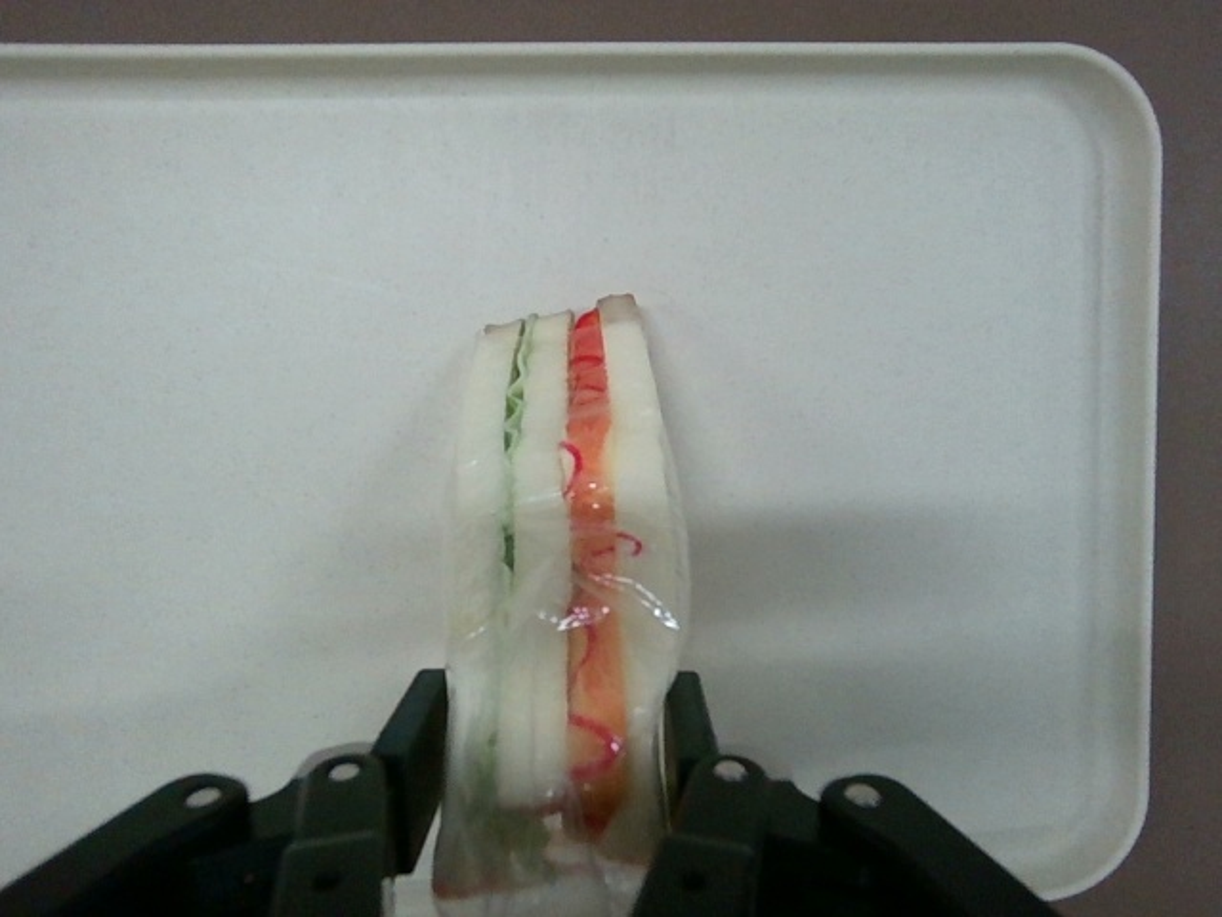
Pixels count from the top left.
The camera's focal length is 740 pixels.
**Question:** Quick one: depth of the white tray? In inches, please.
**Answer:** 9.0 in

